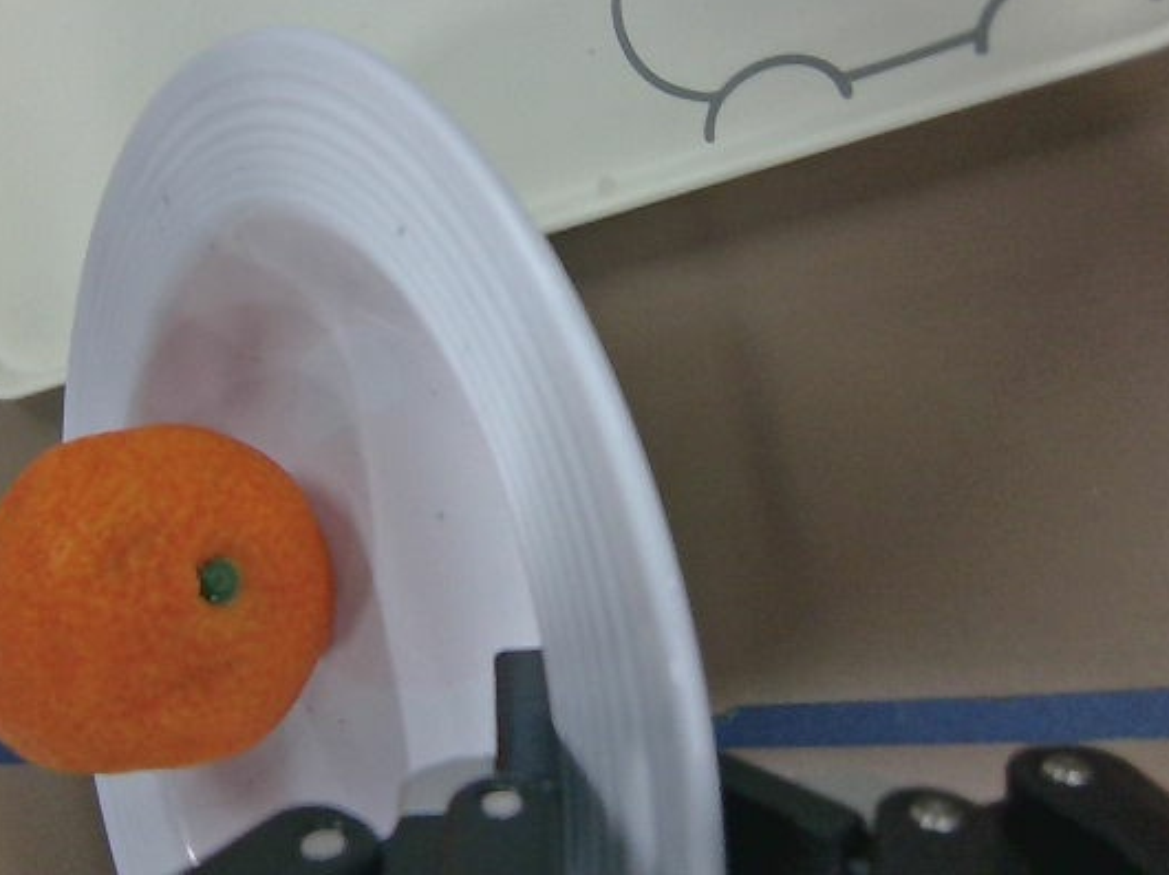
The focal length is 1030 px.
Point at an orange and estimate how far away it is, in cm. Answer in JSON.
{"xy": [148, 600], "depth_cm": 19.4}
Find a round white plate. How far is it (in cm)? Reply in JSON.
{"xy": [318, 285], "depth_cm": 18.4}
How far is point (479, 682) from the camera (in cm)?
18.0
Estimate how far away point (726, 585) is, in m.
0.233
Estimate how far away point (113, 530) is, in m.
0.195
